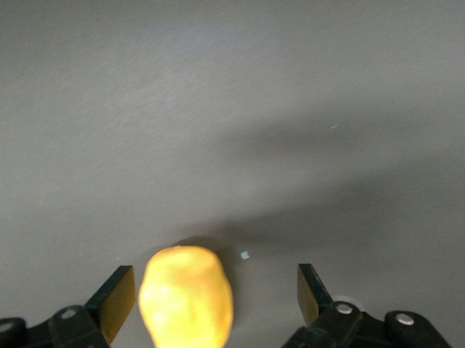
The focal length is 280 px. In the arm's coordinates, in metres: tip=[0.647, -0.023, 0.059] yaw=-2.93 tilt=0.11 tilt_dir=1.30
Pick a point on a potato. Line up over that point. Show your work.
Potato: pixel (187, 297)
Where the gripper would land: (226, 238)
Error right in the image ≈ -0.023 m
Error up in the image ≈ -0.023 m
Image right, in the arm's axes = (cos(yaw), sin(yaw)) = (cos(-2.93), sin(-2.93)) = (-0.978, -0.210)
Image up, in the arm's axes = (-sin(yaw), cos(yaw)) = (0.210, -0.978)
Move = error right × image right + error up × image up = -0.023 × (-0.978, -0.210) + (-0.023) × (0.210, -0.978) = (0.018, 0.027) m
Goal = tip + move = (0.647, -0.023) + (0.018, 0.027) = (0.665, 0.004) m
Distance to move = √(0.018² + 0.027²) = 0.032 m
Lined up to begin with (within 0.02 m)? 0.032 ≥ 0.02, so no
